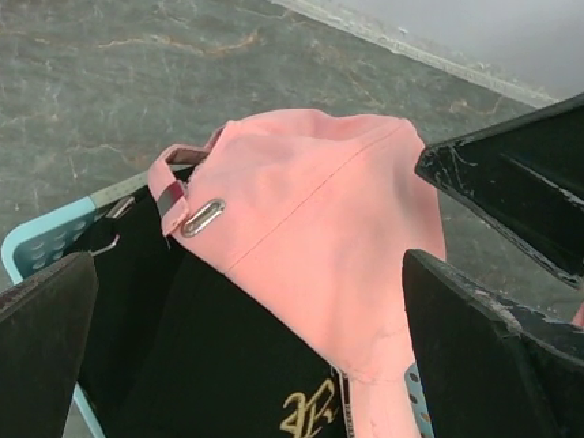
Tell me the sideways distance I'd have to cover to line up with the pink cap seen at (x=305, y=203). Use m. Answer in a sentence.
The horizontal offset in the image from the tool tip to the pink cap seen at (x=305, y=203) is 0.026 m right.
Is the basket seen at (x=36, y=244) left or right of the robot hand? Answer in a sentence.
The basket seen at (x=36, y=244) lies to the gripper's left.
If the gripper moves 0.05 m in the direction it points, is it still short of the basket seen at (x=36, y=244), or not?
Yep
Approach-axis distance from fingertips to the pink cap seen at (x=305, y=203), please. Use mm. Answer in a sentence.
Along where the gripper points, the separation between its tips and the pink cap seen at (x=305, y=203) is 74 mm.
